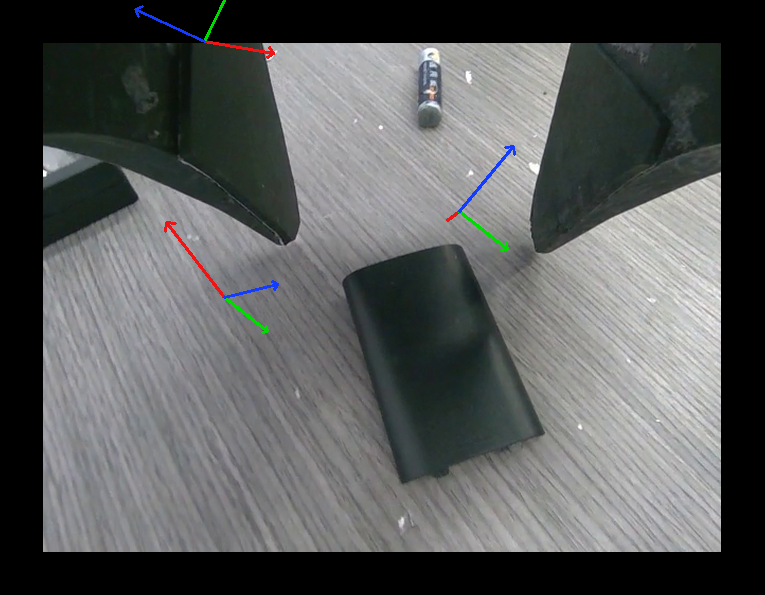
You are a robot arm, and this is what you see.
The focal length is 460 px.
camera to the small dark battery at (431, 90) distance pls It's 18.6 centimetres away.
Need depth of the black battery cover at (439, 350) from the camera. I'd estimate 12.8 centimetres.
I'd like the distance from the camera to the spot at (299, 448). Roughly 12.3 centimetres from the viewpoint.
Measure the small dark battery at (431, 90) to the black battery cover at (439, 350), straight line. approx 11.5 centimetres
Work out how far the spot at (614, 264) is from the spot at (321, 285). They're about 9.6 centimetres apart.
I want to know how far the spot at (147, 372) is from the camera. 13.8 centimetres, roughly.
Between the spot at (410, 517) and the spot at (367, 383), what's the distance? Around 3.7 centimetres, point to point.
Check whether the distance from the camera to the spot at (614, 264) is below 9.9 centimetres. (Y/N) N
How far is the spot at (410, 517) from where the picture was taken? I'd say 11.2 centimetres.
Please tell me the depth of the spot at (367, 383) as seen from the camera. It's about 13.1 centimetres away.
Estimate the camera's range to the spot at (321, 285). Roughly 15.0 centimetres.
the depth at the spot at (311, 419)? Roughly 12.7 centimetres from the viewpoint.
